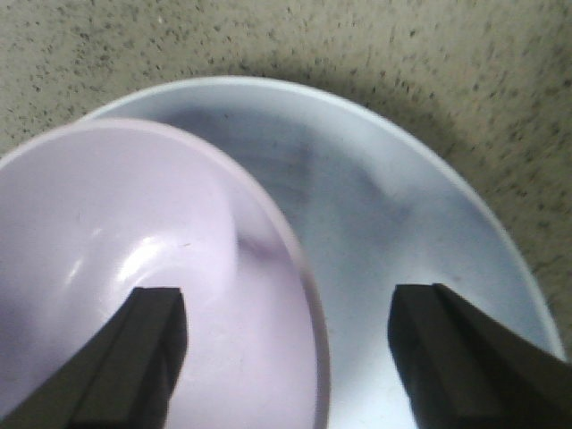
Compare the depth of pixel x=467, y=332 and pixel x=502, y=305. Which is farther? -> Pixel x=502, y=305
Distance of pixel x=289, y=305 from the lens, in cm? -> 13.6 cm
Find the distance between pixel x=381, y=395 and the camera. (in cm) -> 15.2 cm
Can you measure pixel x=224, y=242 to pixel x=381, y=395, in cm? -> 7.6 cm
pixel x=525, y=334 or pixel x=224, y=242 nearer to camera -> Pixel x=525, y=334
